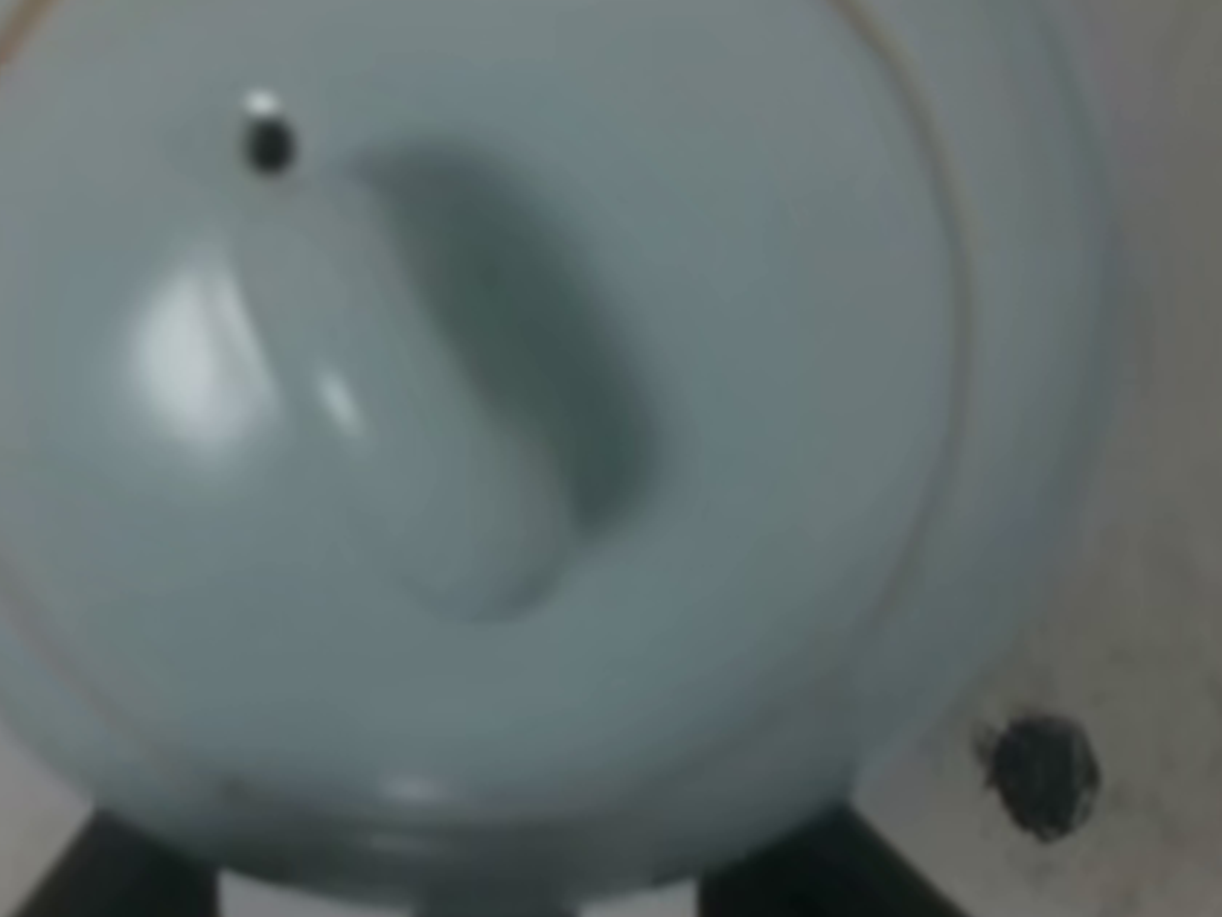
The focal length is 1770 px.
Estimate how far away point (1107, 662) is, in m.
0.15
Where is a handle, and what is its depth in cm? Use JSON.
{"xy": [466, 507], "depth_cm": 7.4}
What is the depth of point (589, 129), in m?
0.08
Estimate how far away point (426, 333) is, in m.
0.07
